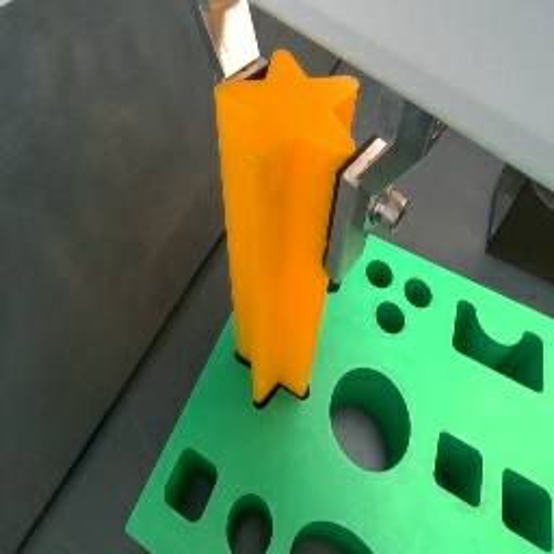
Question: Estimate the real-world distance between pixel (x=85, y=503) and pixel (x=63, y=475).
Options: 0.036 meters | 0.022 meters
Answer: 0.022 meters

Question: In this picture, how far from the camera is pixel (x=552, y=330)?
Options: 0.121 meters | 1.157 meters | 0.545 meters | 0.256 meters
Answer: 0.256 meters

Question: Need depth of pixel (x=150, y=401) from the camera.
Options: 0.278 meters | 0.464 meters
Answer: 0.278 meters

